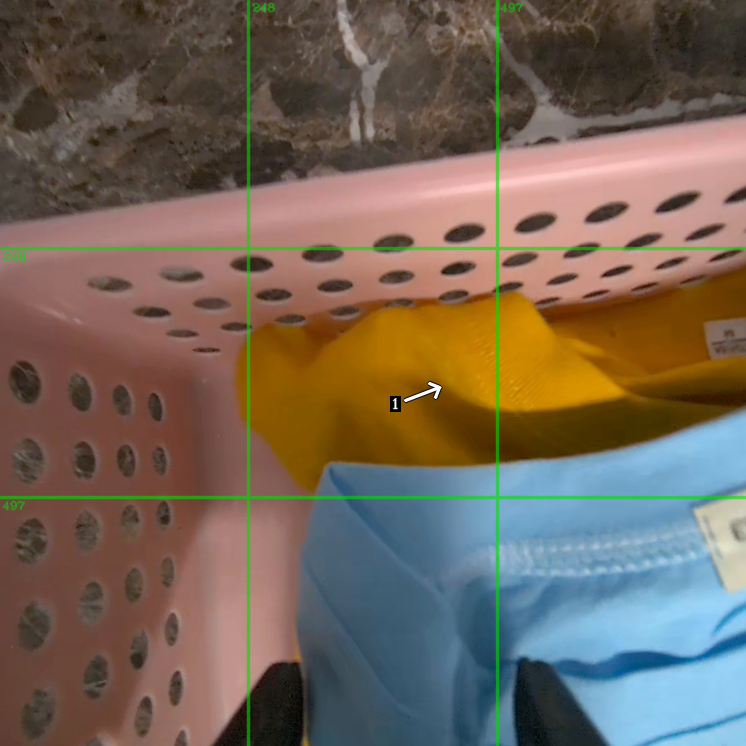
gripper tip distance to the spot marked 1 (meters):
0.062
